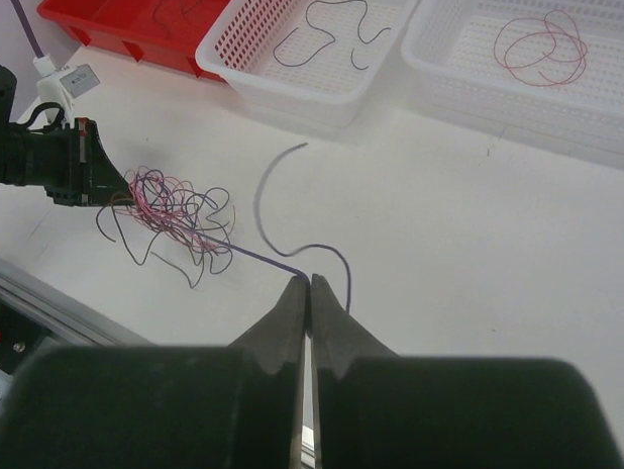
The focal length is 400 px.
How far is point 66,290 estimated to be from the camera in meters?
0.563

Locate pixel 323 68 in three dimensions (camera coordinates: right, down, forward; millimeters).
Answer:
(19, -277, 649)

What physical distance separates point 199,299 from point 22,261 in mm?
307

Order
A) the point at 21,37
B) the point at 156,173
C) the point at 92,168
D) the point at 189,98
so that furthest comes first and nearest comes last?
1. the point at 21,37
2. the point at 189,98
3. the point at 156,173
4. the point at 92,168

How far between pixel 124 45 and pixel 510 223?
71.4 cm

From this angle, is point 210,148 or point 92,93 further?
point 92,93

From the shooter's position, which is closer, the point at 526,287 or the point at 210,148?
the point at 526,287

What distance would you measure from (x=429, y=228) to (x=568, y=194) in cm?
18.4

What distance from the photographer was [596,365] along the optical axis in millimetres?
421

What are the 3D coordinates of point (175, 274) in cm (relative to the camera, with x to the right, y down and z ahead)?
(-19.2, 5.5, 54.7)

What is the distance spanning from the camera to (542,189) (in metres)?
0.511

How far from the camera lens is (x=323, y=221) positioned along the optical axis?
0.543m

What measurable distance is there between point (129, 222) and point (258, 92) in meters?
0.277

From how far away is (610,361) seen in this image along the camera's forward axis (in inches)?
16.57

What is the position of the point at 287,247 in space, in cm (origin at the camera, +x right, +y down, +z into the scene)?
(-3.4, 1.6, 53.8)

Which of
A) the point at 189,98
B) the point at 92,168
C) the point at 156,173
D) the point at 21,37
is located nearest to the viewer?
the point at 92,168

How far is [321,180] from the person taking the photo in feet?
1.874

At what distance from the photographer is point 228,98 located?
668 mm

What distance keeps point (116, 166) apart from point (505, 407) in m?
0.714

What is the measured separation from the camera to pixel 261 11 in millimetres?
645

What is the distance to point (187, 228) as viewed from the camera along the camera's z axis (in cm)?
56.9

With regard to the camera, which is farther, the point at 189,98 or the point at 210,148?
the point at 189,98

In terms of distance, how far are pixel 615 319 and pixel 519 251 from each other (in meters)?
0.123
